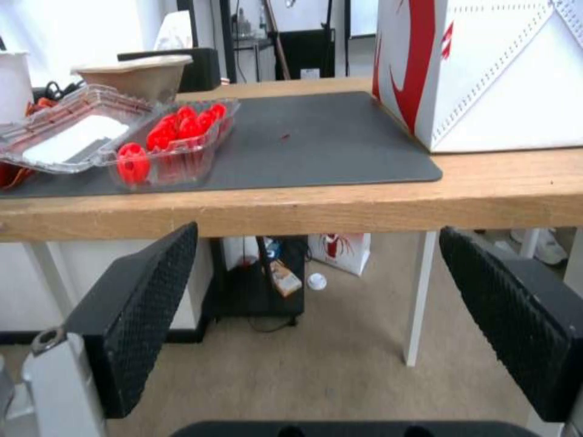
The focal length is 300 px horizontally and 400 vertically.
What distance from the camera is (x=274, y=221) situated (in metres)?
0.240

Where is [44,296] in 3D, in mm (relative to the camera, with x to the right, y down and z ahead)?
(-989, 230, 1147)

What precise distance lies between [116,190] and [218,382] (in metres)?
0.903

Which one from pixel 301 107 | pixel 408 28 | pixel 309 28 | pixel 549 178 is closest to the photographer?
pixel 549 178

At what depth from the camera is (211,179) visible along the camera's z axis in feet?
0.914

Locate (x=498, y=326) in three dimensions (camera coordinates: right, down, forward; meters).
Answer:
(0.061, 0.024, 0.087)

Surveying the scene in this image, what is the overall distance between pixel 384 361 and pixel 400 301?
0.286 meters

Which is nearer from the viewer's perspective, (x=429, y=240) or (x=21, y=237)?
(x=21, y=237)

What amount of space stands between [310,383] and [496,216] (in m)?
0.922

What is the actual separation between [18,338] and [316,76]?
2.370m

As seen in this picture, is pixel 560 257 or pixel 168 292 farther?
pixel 560 257

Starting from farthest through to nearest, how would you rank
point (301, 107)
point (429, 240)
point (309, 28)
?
point (309, 28), point (429, 240), point (301, 107)

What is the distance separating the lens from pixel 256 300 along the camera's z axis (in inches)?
48.54

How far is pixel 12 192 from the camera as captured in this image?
28.6 centimetres

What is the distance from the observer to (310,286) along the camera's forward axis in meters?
1.397

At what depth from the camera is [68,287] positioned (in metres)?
1.139

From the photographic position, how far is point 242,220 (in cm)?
24.2

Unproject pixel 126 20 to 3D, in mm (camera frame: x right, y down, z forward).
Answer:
(-447, -396, 771)

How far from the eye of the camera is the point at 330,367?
107.1 centimetres

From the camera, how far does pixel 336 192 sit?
24.4cm

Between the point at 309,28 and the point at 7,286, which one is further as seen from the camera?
the point at 309,28

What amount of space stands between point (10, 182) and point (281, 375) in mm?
918

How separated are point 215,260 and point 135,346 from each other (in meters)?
1.265
